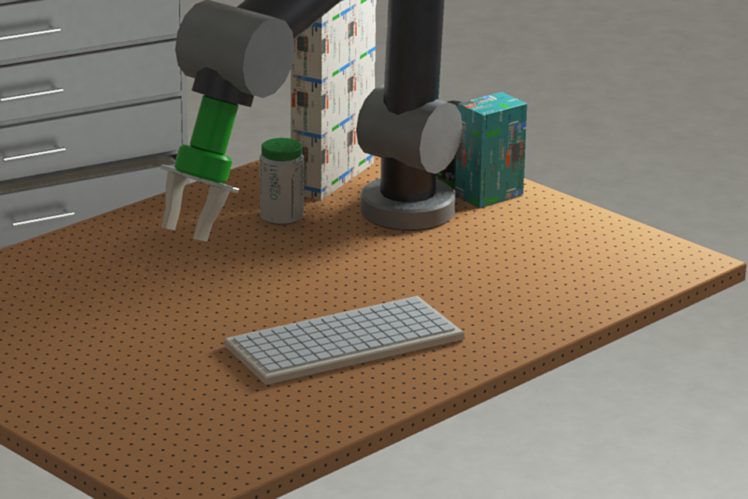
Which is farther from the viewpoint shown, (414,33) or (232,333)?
(414,33)

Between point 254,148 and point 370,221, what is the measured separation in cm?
282.6

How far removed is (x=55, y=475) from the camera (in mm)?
3129

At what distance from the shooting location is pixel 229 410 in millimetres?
3236

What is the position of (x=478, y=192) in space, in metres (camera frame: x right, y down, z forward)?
(0.159, -0.088, 3.839)

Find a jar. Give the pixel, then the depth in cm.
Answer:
[281, 181], 374.2 cm

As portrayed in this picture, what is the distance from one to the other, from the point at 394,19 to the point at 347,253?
0.35m

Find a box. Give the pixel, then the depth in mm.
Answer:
[491,150], 3818 mm

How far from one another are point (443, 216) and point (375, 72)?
337.3 centimetres

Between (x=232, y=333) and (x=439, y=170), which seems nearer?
(x=232, y=333)

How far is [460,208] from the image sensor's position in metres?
3.85

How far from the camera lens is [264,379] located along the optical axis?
3.30 m

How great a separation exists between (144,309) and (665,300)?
0.74 meters

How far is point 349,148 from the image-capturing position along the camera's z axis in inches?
154.20

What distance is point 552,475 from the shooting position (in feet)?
16.45

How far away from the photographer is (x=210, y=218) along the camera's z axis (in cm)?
336.9

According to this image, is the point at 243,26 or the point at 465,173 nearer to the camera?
the point at 243,26

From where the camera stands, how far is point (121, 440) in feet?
10.37

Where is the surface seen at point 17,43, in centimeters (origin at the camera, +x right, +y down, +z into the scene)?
(-78.1, -45.1, 549.2)
